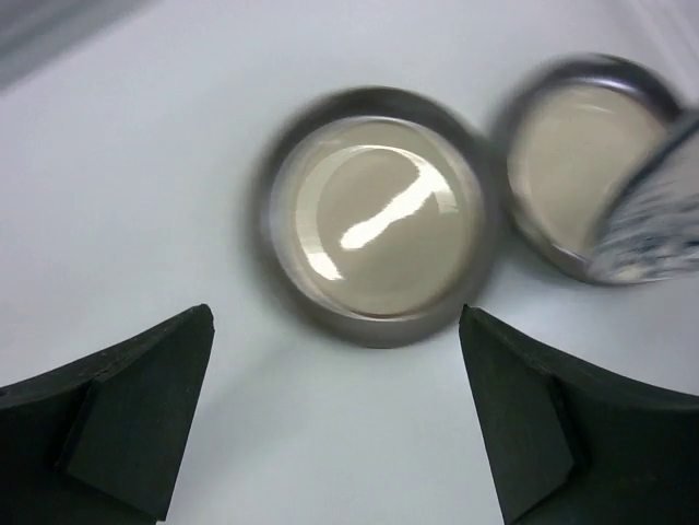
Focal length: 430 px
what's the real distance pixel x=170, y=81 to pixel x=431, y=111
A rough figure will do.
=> 0.23 metres
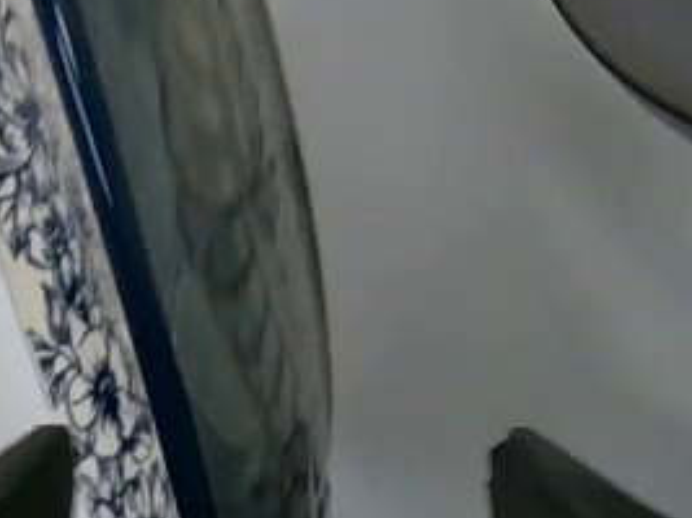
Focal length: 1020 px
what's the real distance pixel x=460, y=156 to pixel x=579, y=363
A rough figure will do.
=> 0.07 metres
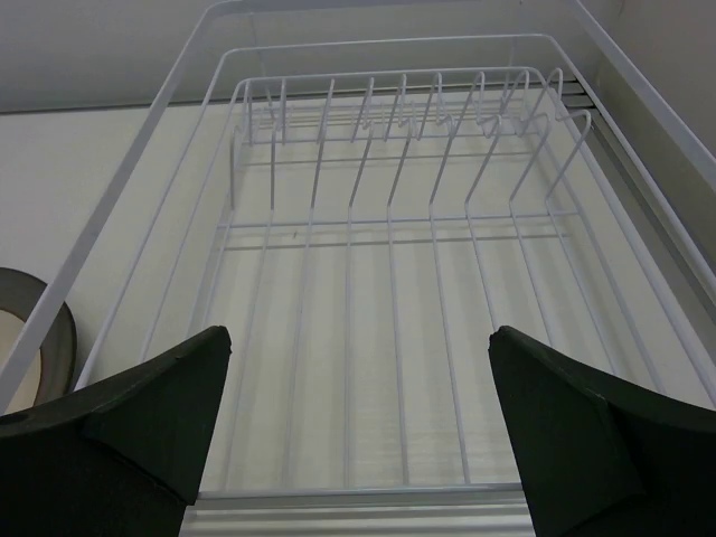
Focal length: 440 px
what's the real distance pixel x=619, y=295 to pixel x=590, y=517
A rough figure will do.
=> 0.25 metres
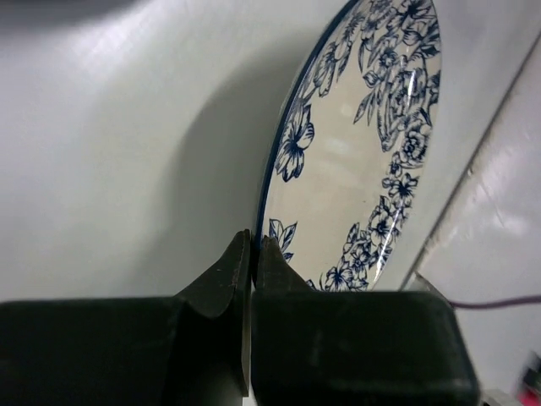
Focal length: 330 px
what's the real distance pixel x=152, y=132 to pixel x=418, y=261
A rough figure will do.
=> 0.28 metres
